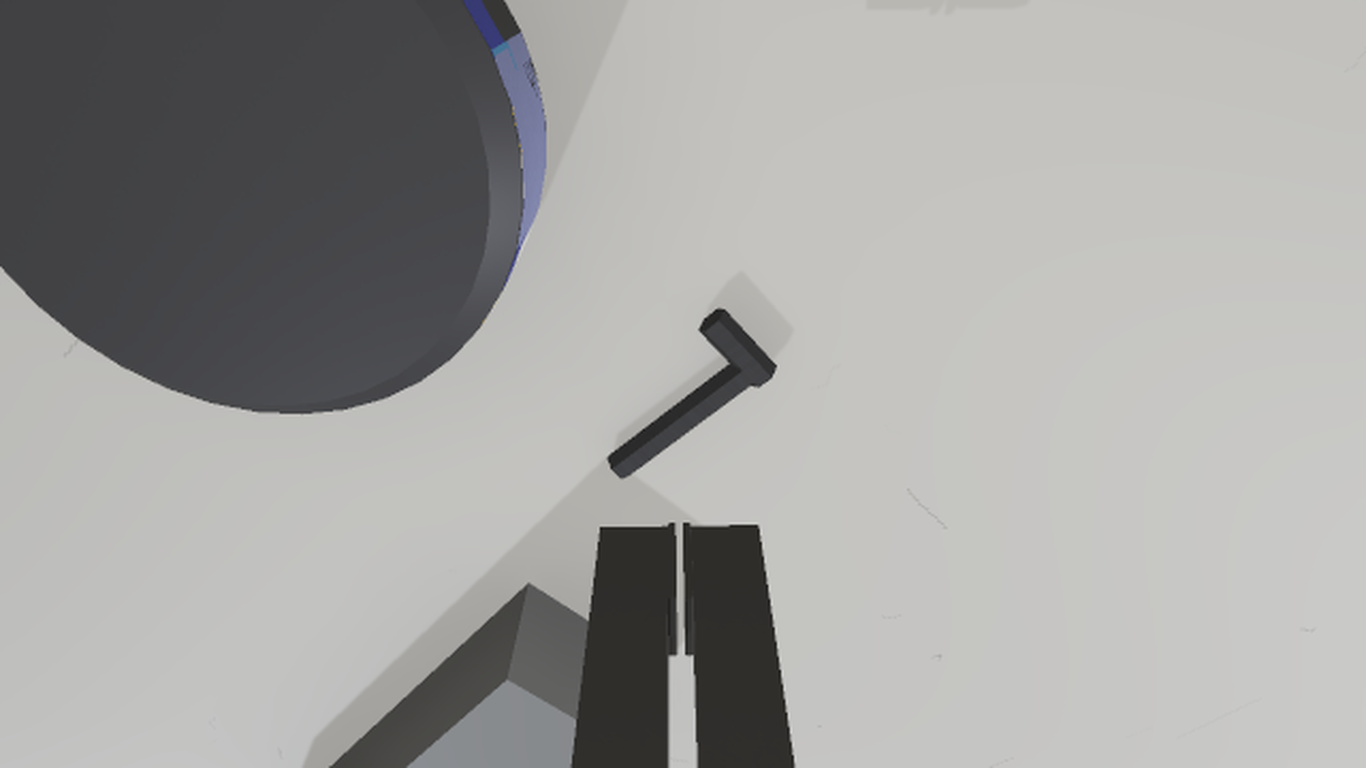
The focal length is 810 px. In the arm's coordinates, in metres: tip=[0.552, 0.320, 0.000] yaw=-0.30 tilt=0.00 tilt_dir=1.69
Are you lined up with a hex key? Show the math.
Hex key: at (705, 397)
Going straight down, the gripper lands at: (677, 385)
Error right in the image ≈ 0.005 m
Error up in the image ≈ 0.000 m
Image right, in the arm's axes = (cos(yaw), sin(yaw)) = (cos(-0.30), sin(-0.30)) = (0.955, -0.296)
Image up, in the arm's axes = (-sin(yaw), cos(yaw)) = (0.296, 0.955)
Move = error right · image right + error up · image up = 0.005 · (0.955, -0.296) + 0.000 · (0.296, 0.955) = (0.005, -0.001) m
Goal = tip + move = (0.552, 0.320) + (0.005, -0.001) = (0.557, 0.319) m
Length of the move = √(0.005² + (-0.001)²) = 0.005 m
Lined up (within 0.02 m)? 0.005 < 0.02, so yes
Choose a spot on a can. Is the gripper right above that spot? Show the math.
Can: at (267, 186)
Going straight down, the gripper lands at: (677, 385)
Error right in the image ≈ -0.058 m
Error up in the image ≈ 0.052 m
Image right, in the arm's axes = (cos(yaw), sin(yaw)) = (cos(-0.30), sin(-0.30)) = (0.955, -0.296)
Image up, in the arm's axes = (-sin(yaw), cos(yaw)) = (0.296, 0.955)
Move = error right · image right + error up · image up = -0.058 · (0.955, -0.296) + 0.052 · (0.296, 0.955) = (-0.040, 0.067) m
Goal = tip + move = (0.552, 0.320) + (-0.040, 0.067) = (0.512, 0.387) m
Length of the move = √((-0.040)² + 0.067²) = 0.078 m
Lined up (within 0.02 m)? 0.078 ≥ 0.02, so no
